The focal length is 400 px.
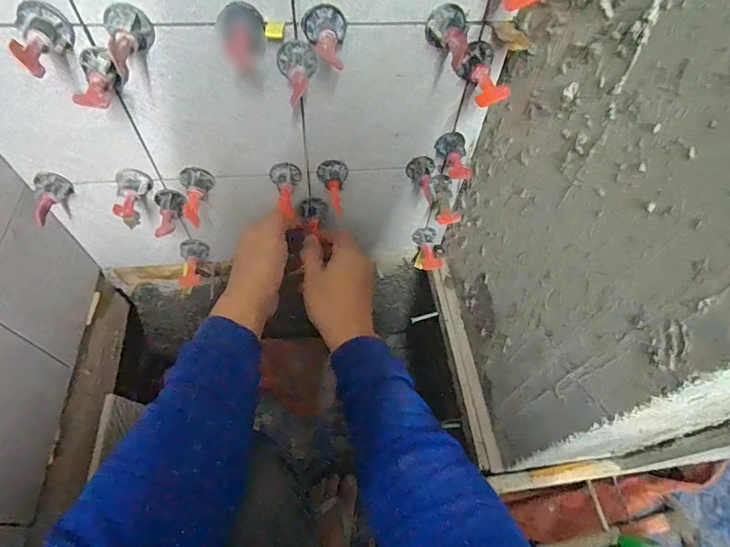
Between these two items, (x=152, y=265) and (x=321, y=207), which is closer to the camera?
(x=321, y=207)

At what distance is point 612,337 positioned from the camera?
248mm

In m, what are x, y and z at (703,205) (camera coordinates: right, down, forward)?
(0.153, -0.031, 0.183)

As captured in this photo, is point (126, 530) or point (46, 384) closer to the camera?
point (126, 530)

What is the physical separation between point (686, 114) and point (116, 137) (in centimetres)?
42.3

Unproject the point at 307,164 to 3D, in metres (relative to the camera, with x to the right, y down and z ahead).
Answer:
(-0.060, -0.115, 0.427)

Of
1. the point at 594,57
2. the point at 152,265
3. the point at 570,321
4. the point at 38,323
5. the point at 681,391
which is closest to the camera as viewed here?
the point at 681,391

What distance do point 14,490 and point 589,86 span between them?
1.812 feet

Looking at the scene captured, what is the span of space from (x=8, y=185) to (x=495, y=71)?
0.459 m

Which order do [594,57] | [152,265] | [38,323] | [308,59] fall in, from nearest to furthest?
[594,57] → [308,59] → [38,323] → [152,265]

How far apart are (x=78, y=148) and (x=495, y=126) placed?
0.395 meters

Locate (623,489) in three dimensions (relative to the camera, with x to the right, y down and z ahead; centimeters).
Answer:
(47.7, 39.8, 74.5)

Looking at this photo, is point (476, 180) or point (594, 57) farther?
point (476, 180)

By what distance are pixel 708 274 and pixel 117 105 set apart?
16.78 inches

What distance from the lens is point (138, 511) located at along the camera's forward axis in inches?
10.44

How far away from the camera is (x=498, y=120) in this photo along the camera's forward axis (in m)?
0.380

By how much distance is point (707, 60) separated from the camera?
7.02 inches

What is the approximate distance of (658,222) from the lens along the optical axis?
0.208 meters

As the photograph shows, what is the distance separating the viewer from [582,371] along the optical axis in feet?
0.925

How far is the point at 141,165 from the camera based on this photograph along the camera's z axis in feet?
1.316

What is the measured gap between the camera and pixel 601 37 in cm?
24.0

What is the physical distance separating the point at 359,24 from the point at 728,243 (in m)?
0.280

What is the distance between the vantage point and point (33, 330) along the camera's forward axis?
40.0cm
